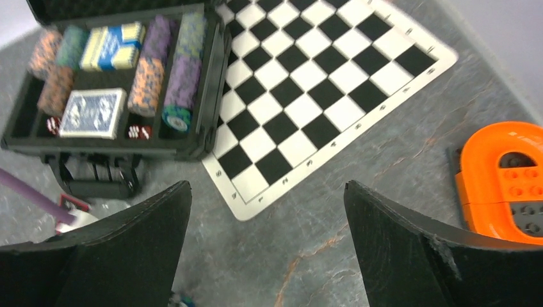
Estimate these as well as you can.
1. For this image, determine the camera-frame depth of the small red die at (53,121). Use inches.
15.7
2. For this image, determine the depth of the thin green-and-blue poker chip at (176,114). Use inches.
13.0
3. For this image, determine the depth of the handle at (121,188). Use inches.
14.4
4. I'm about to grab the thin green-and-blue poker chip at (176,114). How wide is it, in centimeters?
3.6
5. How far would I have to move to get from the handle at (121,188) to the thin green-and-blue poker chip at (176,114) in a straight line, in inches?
5.2
